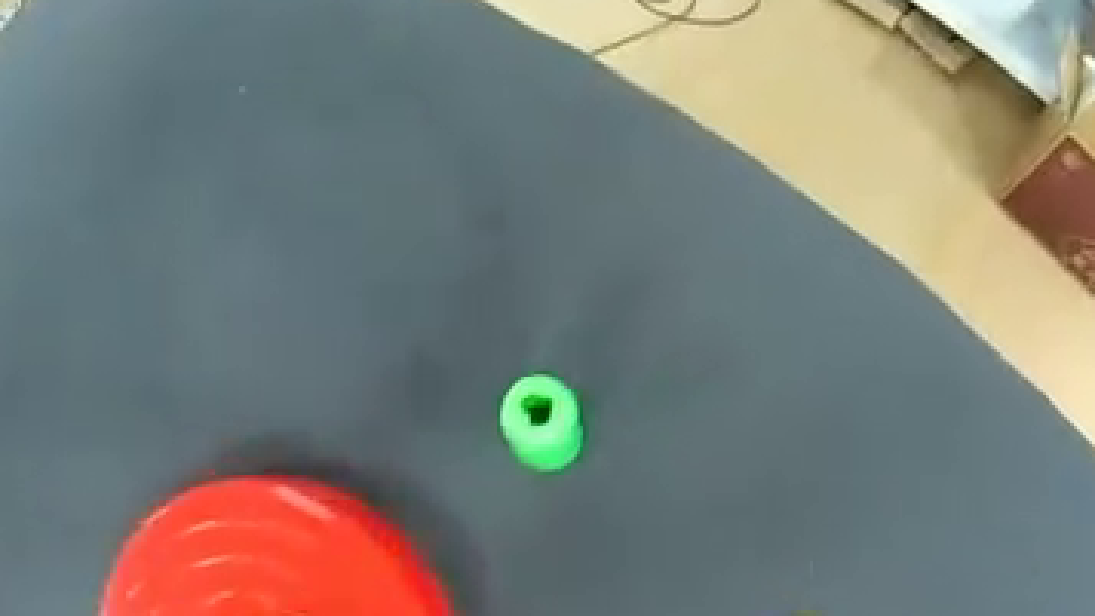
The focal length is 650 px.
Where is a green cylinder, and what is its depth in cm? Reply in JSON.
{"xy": [541, 421], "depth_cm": 22.0}
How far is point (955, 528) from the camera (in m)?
0.247
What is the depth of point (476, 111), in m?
0.296
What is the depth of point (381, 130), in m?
0.296
